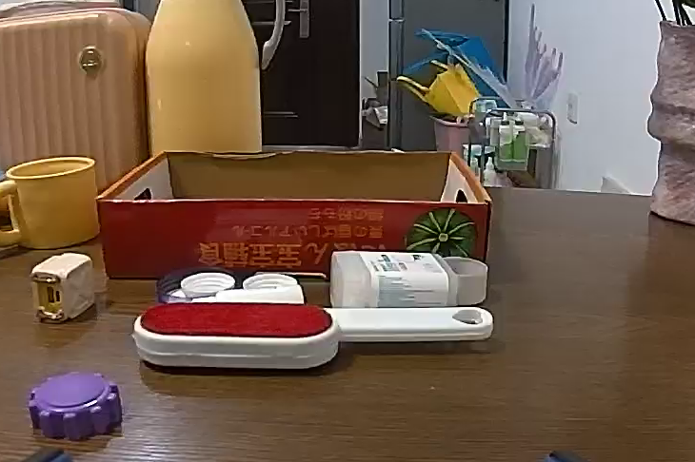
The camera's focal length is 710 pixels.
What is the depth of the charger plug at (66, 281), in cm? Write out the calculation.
Physical size: about 5.1 cm
Opposite edges: (62, 253), (73, 319)
Size in the image = sqrt((73 - 62)^2 + (319 - 253)^2) = 67 px
Depth = focal length * physical size / size in the image = 710 * 5.1 / 67 = 54.0 cm
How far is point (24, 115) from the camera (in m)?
0.801
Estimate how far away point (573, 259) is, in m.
0.646
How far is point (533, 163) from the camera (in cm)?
228.7
